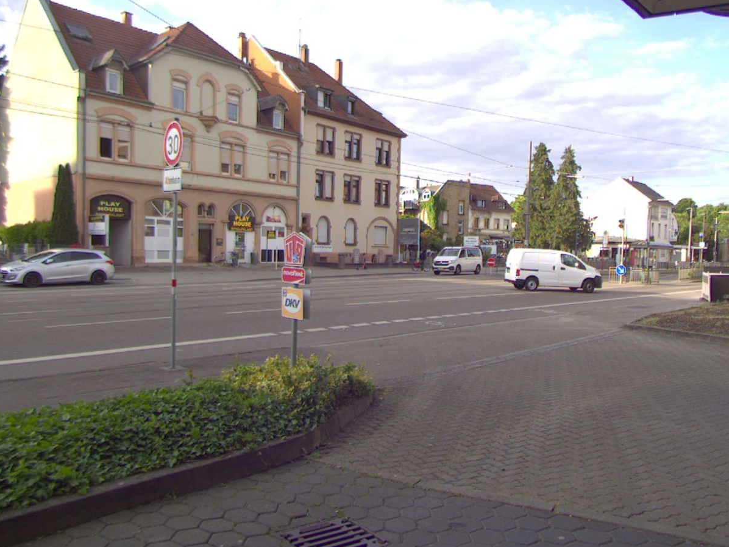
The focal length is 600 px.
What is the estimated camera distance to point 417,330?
1304cm

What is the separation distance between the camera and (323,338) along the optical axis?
12.0 metres

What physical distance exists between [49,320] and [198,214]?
86.8 feet

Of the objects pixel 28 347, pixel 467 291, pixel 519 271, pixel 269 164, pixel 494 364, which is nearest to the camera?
pixel 494 364

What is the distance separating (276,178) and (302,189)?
2740 millimetres

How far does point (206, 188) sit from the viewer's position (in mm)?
38979

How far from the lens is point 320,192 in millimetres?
46773

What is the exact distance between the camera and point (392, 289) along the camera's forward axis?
77.1ft

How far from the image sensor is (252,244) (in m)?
41.6

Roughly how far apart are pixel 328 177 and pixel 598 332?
36.7 metres

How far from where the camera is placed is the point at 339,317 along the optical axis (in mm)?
14671

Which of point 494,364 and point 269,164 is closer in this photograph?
point 494,364

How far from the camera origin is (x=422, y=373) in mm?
8518

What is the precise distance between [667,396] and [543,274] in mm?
20966

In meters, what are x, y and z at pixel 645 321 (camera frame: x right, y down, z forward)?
(6.26, 1.03, 13.28)

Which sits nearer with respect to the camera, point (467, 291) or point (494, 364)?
point (494, 364)

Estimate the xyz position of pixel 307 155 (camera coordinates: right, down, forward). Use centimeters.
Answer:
(-429, -856, 4547)

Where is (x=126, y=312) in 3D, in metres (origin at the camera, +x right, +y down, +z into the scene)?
(-5.60, 0.88, 14.19)

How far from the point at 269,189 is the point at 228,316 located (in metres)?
29.5

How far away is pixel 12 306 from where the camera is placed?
48.5 ft

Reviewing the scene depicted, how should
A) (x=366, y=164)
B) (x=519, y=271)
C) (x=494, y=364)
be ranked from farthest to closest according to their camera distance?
(x=366, y=164), (x=519, y=271), (x=494, y=364)

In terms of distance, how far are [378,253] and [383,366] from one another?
4013 cm

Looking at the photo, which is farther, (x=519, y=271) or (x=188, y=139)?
(x=188, y=139)
